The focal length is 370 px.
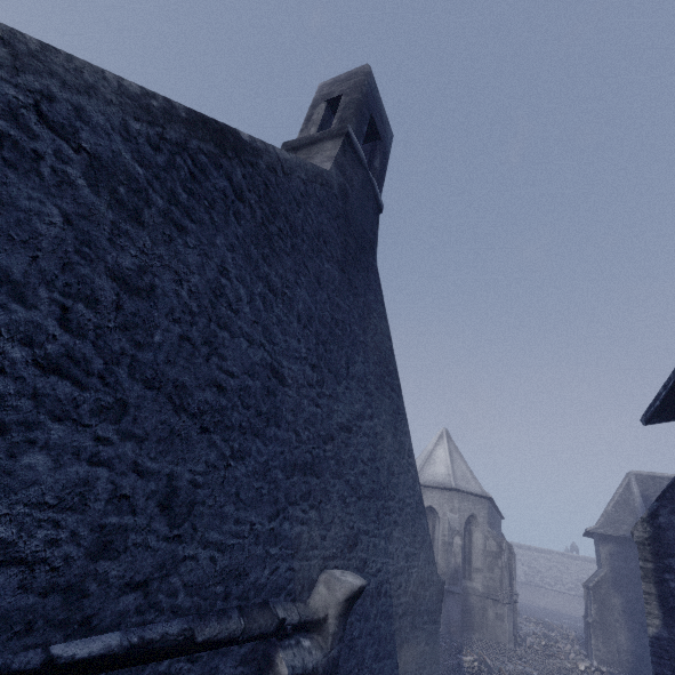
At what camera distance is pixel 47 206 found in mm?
1997

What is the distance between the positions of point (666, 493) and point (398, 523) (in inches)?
211

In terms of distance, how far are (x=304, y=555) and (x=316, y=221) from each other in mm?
4177

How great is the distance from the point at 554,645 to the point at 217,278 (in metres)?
30.4

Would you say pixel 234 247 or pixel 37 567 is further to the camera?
pixel 234 247

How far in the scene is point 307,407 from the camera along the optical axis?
4.58 meters

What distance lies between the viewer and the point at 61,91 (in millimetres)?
2065

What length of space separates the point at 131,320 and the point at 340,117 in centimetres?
592

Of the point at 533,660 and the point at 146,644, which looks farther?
the point at 533,660

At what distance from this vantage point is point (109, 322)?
230cm

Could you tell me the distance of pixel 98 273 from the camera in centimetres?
225

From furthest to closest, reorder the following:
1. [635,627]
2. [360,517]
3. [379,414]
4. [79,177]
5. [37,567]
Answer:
[635,627] → [379,414] → [360,517] → [79,177] → [37,567]

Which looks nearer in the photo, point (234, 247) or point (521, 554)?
point (234, 247)

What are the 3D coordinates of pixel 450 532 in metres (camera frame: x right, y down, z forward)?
(6.60, 11.39, 21.52)

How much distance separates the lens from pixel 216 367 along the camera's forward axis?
10.3ft

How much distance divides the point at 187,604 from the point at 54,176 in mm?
3116

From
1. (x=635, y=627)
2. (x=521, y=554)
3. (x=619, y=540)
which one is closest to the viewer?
(x=635, y=627)

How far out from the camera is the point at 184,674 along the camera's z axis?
2827 mm

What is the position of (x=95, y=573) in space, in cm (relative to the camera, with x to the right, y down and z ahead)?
(-146, 142, 222)

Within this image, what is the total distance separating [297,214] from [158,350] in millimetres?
2548

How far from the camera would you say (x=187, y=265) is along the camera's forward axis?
9.46 ft

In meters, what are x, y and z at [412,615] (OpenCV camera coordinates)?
(1.43, 5.27, 7.02)

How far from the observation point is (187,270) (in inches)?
114
